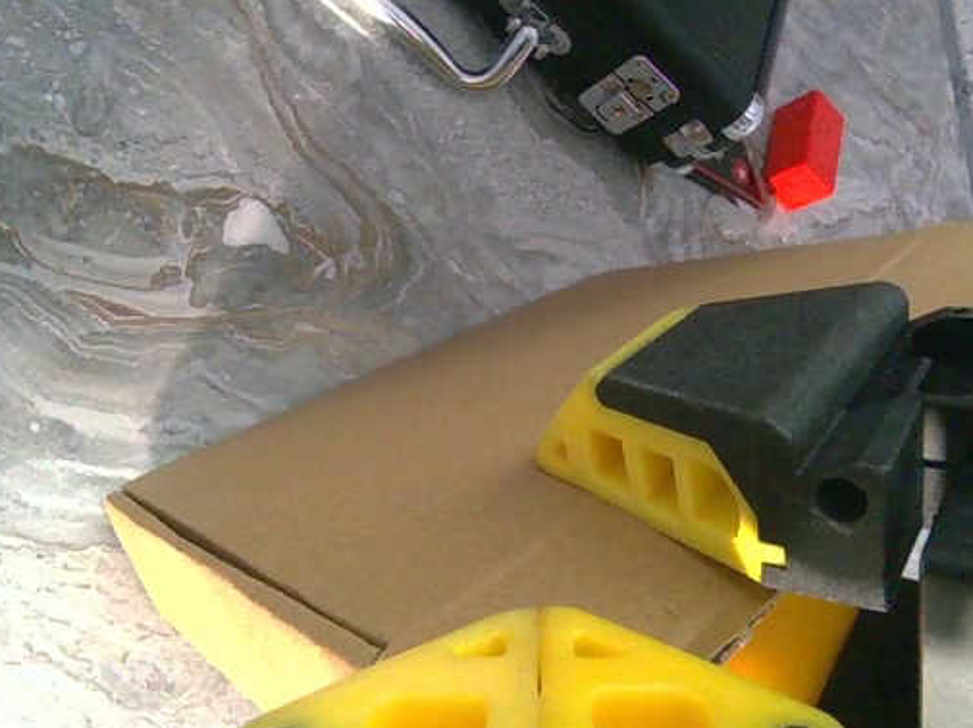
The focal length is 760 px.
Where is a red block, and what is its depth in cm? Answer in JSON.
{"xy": [808, 128], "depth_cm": 42.3}
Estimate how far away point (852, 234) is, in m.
0.488
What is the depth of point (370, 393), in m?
0.237
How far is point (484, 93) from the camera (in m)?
0.320
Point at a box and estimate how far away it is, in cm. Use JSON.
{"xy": [384, 517], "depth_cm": 15.0}
